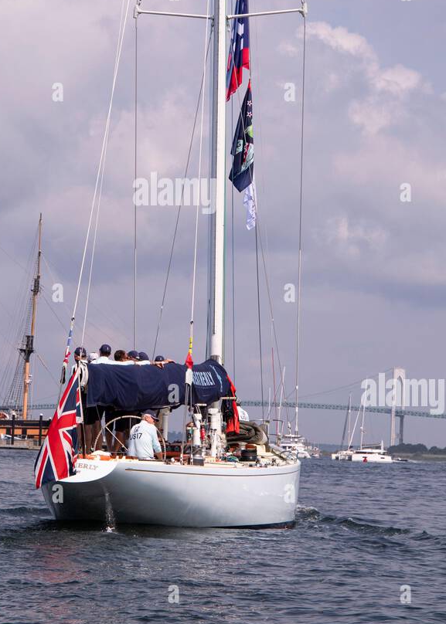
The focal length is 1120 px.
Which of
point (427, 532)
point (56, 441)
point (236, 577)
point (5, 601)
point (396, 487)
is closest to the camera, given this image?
point (5, 601)

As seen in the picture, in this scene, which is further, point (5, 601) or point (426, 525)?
point (426, 525)

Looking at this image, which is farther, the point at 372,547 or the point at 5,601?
the point at 372,547

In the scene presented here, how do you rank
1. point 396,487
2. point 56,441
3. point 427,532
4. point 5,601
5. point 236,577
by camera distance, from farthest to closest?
point 396,487 > point 427,532 > point 56,441 > point 236,577 > point 5,601

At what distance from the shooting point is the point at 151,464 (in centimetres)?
2191

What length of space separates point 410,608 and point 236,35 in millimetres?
15392

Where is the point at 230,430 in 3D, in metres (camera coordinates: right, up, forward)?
(0.18, -2.88, 27.65)

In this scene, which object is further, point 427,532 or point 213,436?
point 427,532

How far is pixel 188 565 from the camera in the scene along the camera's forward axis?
63.6ft

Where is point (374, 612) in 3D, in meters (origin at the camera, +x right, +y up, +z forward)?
(2.20, -4.37, 16.84)

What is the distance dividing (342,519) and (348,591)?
14.5 metres

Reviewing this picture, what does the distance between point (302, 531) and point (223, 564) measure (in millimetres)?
7676

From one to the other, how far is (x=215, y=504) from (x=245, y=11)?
1246 cm

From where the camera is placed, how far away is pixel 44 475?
2275 cm

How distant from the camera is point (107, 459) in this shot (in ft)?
73.6

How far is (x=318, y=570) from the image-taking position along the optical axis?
2092cm

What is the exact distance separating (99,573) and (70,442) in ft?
14.9

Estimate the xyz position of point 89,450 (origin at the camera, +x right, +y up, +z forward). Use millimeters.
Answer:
(-2931, -3029, 24687)

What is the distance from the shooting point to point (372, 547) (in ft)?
85.3

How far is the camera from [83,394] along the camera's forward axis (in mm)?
23492

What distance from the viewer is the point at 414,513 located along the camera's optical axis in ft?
133

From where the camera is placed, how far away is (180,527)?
75.4ft

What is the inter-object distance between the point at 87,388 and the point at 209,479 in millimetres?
3178
